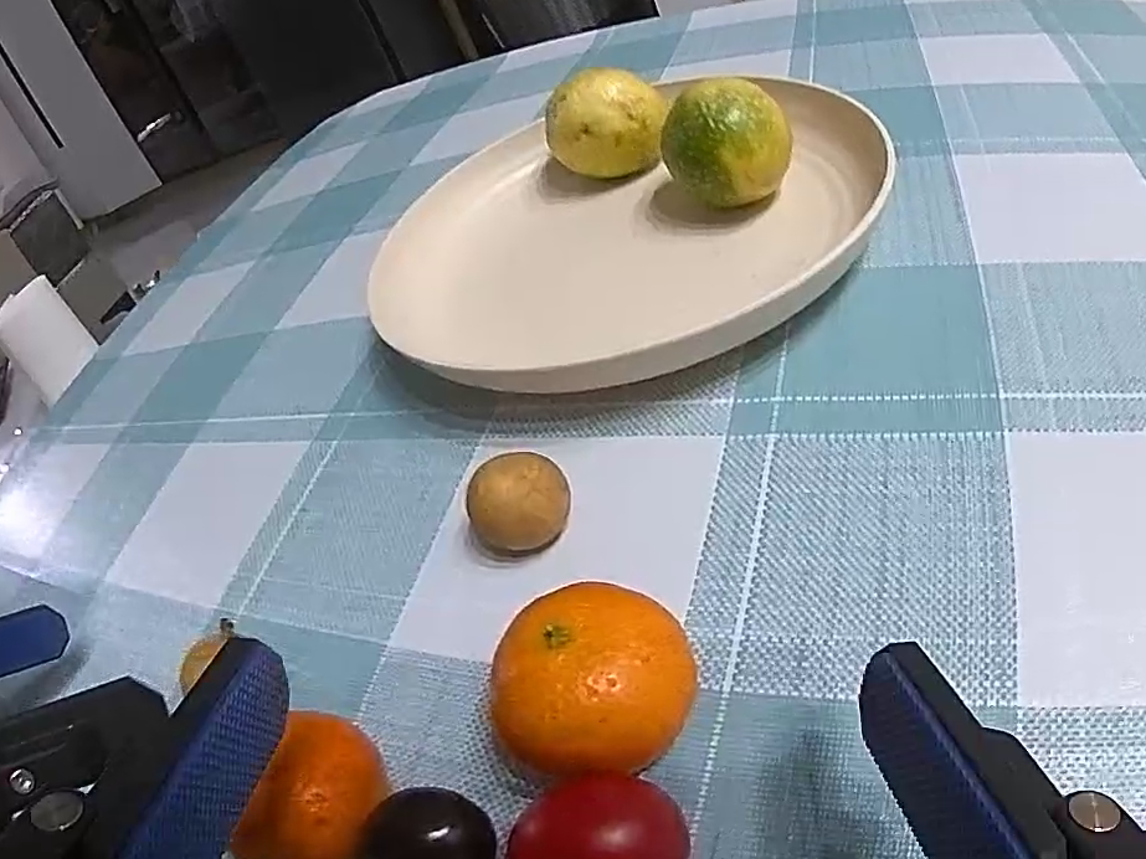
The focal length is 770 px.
Moving the red tomato located at column 597, row 852 and the small brown fruit located at column 517, row 504 only sideways so that one eclipses the other as seen from the camera, which does the eclipsing, the red tomato located at column 597, row 852 or the small brown fruit located at column 517, row 504? -> The red tomato
If a function returns true when its first argument is nearer the camera, does `check(the small brown fruit located at column 517, row 504, the red tomato located at column 597, row 852)` return true? -> No
